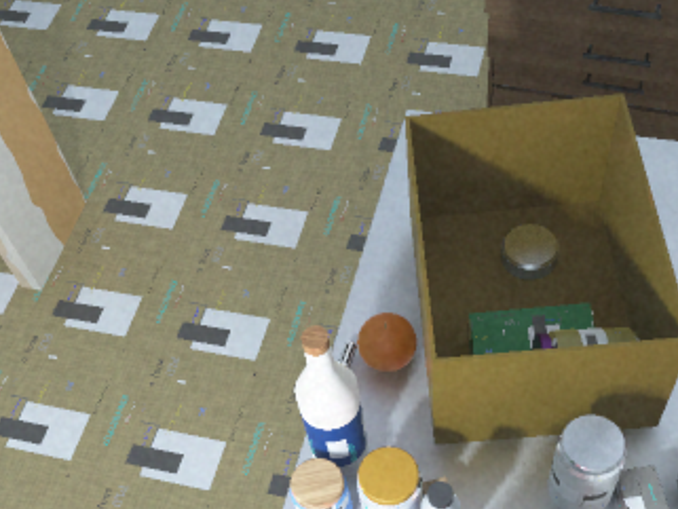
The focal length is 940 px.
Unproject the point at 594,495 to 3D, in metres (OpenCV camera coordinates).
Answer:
(0.311, 0.293, 1.118)

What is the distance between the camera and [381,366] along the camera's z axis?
1.296 m

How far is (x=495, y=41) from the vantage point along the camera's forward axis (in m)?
2.032

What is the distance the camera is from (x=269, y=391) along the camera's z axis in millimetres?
2158

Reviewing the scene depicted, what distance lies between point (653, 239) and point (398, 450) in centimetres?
41.7

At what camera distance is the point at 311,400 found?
3.576 ft

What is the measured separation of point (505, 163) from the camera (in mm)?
1406

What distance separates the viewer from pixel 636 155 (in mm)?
1245

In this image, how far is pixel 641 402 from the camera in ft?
3.891

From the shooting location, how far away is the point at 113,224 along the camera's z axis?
2.514 metres

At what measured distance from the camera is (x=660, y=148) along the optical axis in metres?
1.538

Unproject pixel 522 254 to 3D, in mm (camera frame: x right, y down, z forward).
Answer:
(271, 1, 1392)

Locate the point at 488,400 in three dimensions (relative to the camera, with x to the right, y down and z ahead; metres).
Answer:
(0.188, 0.183, 1.164)
